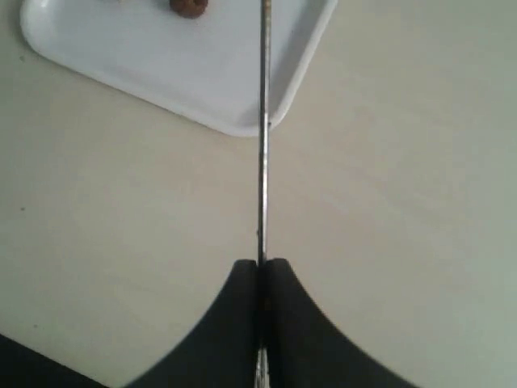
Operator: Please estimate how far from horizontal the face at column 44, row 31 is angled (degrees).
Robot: 24
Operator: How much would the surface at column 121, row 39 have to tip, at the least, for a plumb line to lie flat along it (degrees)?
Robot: 88
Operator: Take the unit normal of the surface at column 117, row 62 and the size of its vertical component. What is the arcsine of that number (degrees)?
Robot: 90
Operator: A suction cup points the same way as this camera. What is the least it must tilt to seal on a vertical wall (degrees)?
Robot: 85
